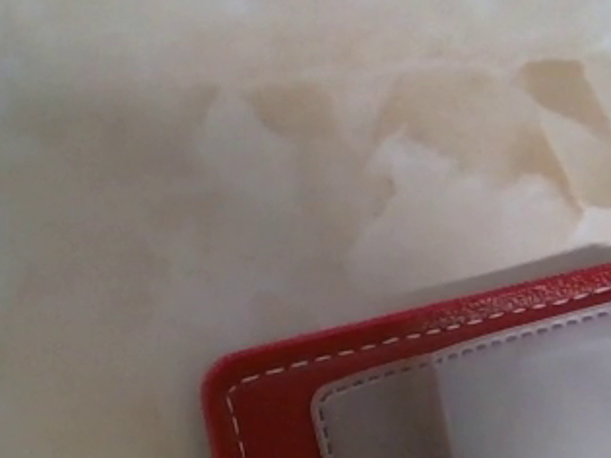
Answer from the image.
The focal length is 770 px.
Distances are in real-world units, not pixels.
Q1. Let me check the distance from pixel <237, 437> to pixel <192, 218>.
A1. 27 mm.

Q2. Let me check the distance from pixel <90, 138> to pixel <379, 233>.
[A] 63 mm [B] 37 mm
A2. [B] 37 mm

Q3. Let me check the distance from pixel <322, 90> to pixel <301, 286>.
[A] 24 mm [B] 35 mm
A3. [A] 24 mm

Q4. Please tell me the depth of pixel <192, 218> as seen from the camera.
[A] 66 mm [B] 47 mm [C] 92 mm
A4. [C] 92 mm

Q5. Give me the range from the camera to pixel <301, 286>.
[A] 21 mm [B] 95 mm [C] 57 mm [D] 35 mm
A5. [B] 95 mm

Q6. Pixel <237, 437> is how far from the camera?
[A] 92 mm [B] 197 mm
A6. [A] 92 mm

